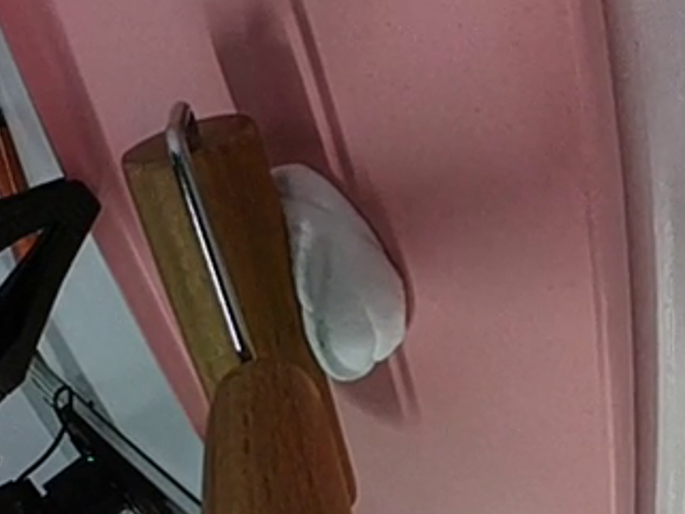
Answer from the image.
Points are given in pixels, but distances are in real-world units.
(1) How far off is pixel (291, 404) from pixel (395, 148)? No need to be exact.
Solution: About 2 in.
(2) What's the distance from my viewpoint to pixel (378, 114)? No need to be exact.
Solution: About 5 in.
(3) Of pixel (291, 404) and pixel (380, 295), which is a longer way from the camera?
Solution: Pixel (380, 295).
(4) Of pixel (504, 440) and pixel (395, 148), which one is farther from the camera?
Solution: Pixel (504, 440).
